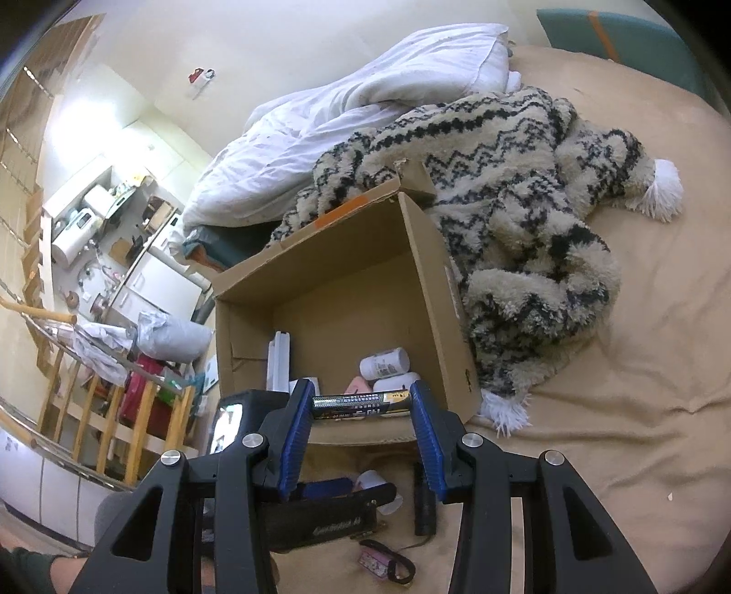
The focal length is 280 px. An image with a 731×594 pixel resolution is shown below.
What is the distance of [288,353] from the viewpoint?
364 millimetres

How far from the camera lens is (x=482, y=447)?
72mm

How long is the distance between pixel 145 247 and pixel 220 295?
2.703m

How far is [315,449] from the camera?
1.031ft

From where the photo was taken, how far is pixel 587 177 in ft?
0.701

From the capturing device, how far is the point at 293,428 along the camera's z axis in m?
0.088

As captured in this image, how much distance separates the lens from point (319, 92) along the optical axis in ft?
3.118

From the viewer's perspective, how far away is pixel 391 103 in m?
0.523

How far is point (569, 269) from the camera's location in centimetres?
17.8

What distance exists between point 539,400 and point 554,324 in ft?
0.246

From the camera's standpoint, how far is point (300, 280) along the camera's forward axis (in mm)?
338

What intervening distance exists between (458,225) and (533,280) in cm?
11.9

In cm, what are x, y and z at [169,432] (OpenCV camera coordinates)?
(-113.2, 67.2, 125.2)

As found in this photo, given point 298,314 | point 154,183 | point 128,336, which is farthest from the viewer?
point 154,183

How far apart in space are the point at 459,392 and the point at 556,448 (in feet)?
0.359

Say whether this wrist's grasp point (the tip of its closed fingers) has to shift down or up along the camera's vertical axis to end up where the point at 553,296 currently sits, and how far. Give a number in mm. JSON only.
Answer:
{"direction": "up", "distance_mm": 52}

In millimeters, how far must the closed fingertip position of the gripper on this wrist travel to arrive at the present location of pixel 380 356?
154

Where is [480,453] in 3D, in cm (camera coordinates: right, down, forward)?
(3.4, 4.0, 7.0)

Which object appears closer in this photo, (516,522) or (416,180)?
(516,522)

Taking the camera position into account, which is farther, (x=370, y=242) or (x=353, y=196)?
(x=353, y=196)

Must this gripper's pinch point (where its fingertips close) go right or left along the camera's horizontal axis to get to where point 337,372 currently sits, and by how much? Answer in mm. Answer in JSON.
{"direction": "left", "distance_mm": 33}

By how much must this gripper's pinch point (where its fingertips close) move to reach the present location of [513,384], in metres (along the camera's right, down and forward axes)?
(0.126, 0.021, 0.081)

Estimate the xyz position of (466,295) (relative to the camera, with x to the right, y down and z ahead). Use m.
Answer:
(0.099, -0.020, 0.257)

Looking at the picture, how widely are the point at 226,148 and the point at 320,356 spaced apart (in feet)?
2.963

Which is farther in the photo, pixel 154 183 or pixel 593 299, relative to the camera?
pixel 154 183

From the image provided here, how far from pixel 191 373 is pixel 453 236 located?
2.057 metres

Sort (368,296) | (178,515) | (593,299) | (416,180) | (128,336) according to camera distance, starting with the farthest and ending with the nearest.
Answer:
(128,336) → (368,296) → (416,180) → (593,299) → (178,515)
